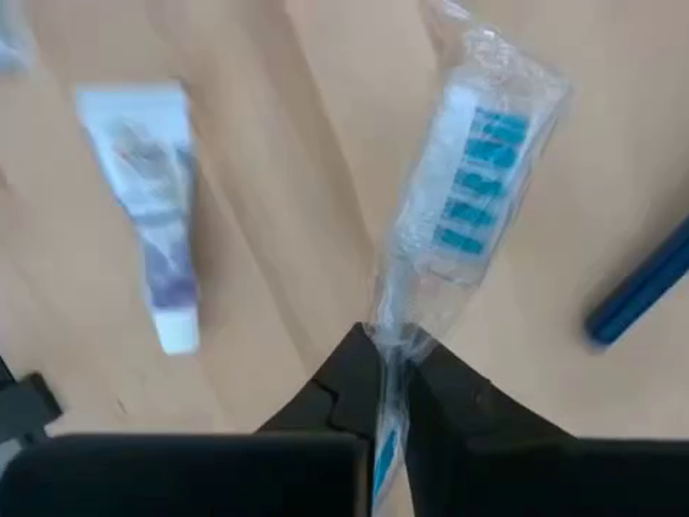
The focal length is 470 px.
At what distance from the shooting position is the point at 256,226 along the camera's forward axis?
18.4 centimetres

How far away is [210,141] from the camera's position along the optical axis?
0.179m

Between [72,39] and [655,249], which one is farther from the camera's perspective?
[72,39]

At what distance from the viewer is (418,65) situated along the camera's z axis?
15.7 centimetres

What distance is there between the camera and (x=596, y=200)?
0.512ft

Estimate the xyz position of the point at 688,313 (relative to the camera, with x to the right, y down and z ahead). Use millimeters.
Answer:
(120, 19, 159)

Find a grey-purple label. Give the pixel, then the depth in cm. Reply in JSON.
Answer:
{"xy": [158, 216], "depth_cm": 16.9}

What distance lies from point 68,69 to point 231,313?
116 millimetres

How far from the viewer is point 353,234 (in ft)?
0.581

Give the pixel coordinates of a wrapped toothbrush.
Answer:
(458, 194)

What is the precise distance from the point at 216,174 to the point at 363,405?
138mm

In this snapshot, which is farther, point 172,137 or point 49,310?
point 49,310

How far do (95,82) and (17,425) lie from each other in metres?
0.172

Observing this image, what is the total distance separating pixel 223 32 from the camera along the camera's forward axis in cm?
16.7

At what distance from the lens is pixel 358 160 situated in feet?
0.555

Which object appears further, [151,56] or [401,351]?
[151,56]

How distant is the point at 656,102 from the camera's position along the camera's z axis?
0.475ft

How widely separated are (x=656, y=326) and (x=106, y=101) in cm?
20.8

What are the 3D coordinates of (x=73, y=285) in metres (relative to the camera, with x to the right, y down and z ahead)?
(-0.122, 0.012, 0.211)
